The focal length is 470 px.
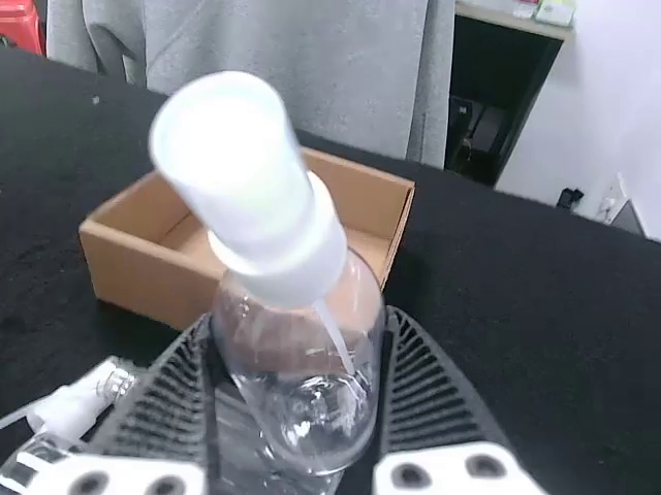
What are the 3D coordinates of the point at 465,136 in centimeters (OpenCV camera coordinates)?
(46.6, -35.3, 154.6)

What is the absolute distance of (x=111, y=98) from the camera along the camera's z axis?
462 millimetres

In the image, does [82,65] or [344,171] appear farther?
[82,65]

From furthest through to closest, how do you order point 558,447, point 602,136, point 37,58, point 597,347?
point 602,136, point 37,58, point 597,347, point 558,447

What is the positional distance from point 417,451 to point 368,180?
0.861ft

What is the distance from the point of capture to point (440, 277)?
32.6 cm

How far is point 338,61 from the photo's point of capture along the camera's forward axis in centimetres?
58.6

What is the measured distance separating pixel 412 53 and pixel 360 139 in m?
0.123

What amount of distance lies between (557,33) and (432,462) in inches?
56.83

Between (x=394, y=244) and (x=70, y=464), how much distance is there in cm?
23.3

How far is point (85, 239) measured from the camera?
9.74 inches

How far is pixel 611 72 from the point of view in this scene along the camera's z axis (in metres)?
1.247

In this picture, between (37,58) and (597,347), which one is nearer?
(597,347)

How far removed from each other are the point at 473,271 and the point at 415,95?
0.351m

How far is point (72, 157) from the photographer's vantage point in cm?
37.8

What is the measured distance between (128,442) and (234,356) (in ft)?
0.106

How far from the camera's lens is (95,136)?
0.406 meters

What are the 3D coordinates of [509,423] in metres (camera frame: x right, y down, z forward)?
(0.098, 0.094, 0.247)

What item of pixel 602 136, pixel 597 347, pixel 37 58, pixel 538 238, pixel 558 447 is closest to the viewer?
pixel 558 447

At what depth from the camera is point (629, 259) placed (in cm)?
37.4

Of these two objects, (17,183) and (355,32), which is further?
(355,32)

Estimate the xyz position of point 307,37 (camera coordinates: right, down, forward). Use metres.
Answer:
(-0.020, -0.252, 0.573)

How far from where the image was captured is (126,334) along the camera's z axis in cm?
25.7
